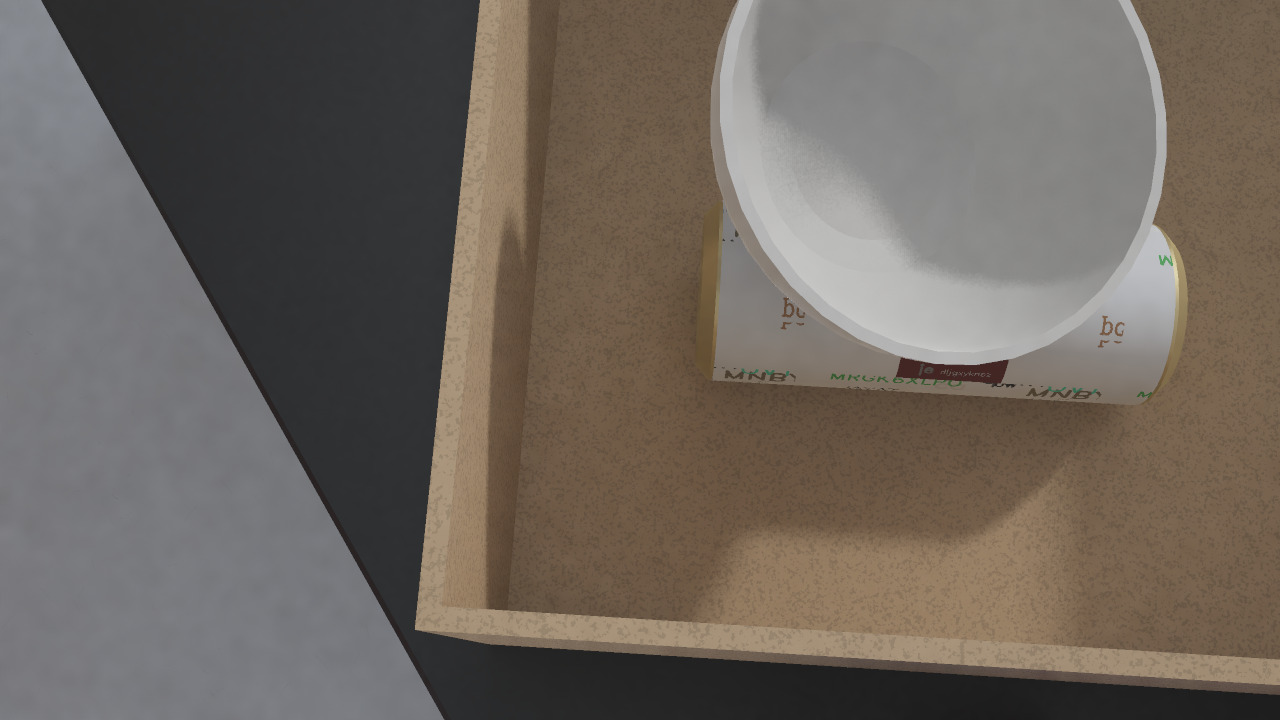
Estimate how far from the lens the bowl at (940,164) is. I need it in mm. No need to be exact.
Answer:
~350 millimetres
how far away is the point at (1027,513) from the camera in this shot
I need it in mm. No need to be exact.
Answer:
~383 millimetres
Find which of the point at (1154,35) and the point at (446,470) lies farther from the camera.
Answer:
The point at (1154,35)
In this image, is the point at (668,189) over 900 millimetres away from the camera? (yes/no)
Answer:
No
